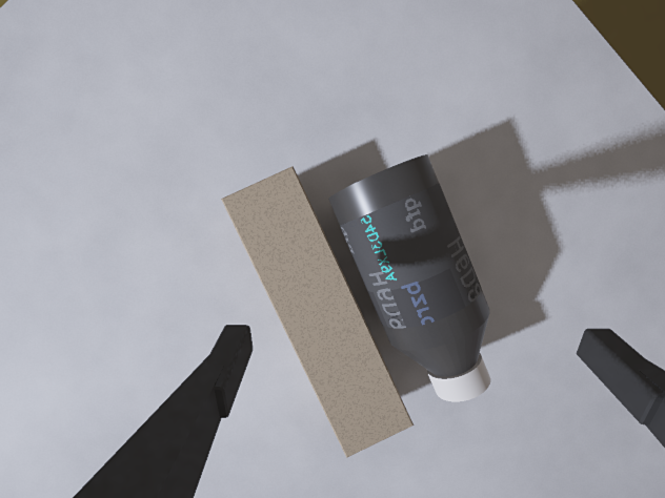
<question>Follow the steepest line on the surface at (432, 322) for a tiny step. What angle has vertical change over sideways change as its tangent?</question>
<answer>16 deg</answer>
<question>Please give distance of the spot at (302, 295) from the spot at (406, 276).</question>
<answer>5 centimetres</answer>
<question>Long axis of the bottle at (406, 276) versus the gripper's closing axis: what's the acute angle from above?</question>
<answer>67 deg</answer>
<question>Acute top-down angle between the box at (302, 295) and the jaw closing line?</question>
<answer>65 deg</answer>
